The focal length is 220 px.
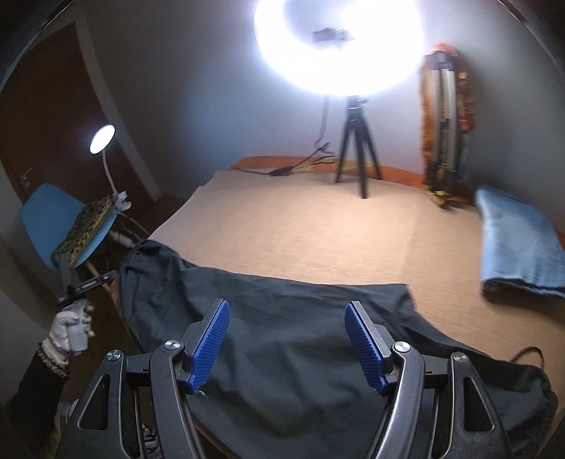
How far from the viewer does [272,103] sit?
51.7 cm

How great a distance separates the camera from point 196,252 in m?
0.433

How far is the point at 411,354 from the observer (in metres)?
0.063

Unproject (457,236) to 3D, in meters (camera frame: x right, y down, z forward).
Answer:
(0.318, -0.012, 0.303)

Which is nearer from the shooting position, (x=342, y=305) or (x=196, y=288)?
(x=342, y=305)

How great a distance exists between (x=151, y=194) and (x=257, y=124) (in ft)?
4.280

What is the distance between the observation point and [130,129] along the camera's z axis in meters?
1.076

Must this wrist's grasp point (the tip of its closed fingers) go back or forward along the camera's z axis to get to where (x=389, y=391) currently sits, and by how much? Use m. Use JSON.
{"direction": "back", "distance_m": 0.072}

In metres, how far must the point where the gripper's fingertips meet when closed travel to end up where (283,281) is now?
0.192

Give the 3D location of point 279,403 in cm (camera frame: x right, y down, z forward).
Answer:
(-0.4, 17.6, 19.0)

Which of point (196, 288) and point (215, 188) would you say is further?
point (215, 188)

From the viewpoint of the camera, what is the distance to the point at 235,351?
252 millimetres

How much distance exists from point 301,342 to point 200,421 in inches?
6.57

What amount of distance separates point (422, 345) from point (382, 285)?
0.333 ft

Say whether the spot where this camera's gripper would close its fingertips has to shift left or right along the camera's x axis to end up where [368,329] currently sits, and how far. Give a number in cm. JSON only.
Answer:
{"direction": "right", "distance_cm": 3.6}

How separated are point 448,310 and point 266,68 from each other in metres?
0.650

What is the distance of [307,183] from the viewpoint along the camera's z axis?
1.668 feet

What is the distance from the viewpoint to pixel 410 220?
14.05 inches

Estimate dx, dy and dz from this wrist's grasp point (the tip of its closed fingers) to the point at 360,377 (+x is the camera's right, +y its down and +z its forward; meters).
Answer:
(0.082, 0.110, 0.064)

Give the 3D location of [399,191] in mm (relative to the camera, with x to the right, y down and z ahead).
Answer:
(251, -111, 415)

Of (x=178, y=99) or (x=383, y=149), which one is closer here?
(x=383, y=149)

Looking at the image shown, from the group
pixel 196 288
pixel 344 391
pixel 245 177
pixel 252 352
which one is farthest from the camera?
pixel 245 177

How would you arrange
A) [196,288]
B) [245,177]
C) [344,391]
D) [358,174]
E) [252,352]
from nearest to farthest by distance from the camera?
[344,391] → [252,352] → [196,288] → [358,174] → [245,177]

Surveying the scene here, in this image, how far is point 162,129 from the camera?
2.943 feet

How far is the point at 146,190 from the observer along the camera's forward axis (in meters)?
1.428

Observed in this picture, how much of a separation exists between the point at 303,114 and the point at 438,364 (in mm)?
584

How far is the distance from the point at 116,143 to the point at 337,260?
1671mm
